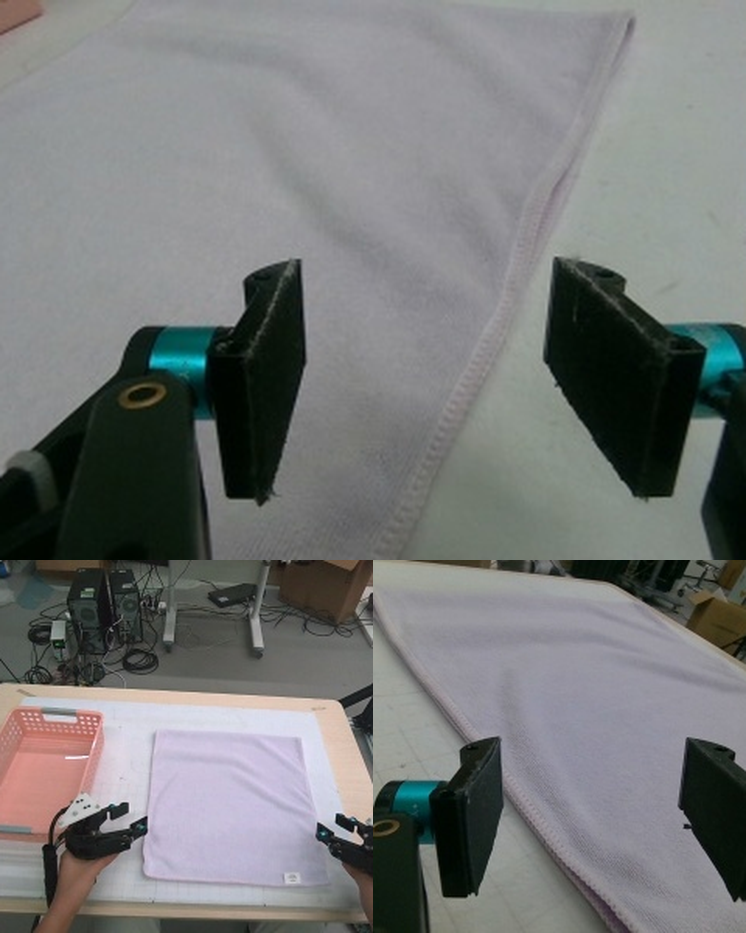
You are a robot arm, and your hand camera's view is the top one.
Input: What's nearer the camera in this picture, the white mat seen at column 637, row 210 or the lilac towel seen at column 233, row 164?
Output: Between the white mat seen at column 637, row 210 and the lilac towel seen at column 233, row 164, the one that comes first in depth is the white mat.
Input: What depth would a depth sensor at the camera report for the spot at column 406, row 70 (inches)?
Output: From where the picture was taken, the spot at column 406, row 70 is about 11.4 inches away.
Input: Let me know the depth of the spot at column 460, row 206. In inches, please.
Output: The spot at column 460, row 206 has a depth from the camera of 8.1 inches.
Input: Can you tell me whether the spot at column 623, row 399 or the spot at column 535, row 143 is closer to the camera?
Output: Depth-wise, of the spot at column 623, row 399 and the spot at column 535, row 143, the nearer is the spot at column 623, row 399.
Input: depth from camera for the spot at column 183, row 152
In inches, please.
Output: The estimated depth of the spot at column 183, row 152 from the camera is 10.3 inches.
Input: Depth estimate for the spot at column 716, row 56, please. In inches, please.
Output: Seen from the camera, the spot at column 716, row 56 lies at a depth of 10.2 inches.
